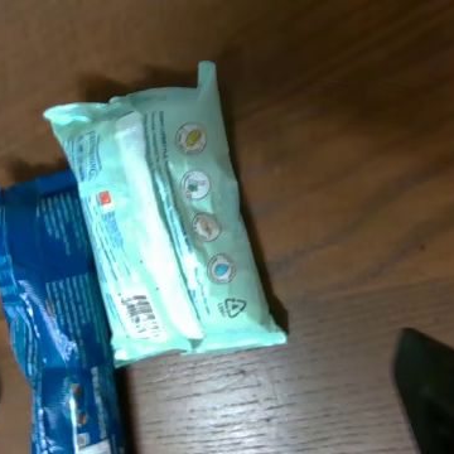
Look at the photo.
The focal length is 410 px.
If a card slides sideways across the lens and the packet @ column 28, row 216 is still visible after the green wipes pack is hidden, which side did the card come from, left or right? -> Right.
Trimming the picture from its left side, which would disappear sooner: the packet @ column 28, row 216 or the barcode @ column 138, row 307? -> The packet.
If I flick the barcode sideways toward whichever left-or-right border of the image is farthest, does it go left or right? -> Right.
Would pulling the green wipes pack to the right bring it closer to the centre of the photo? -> Yes.
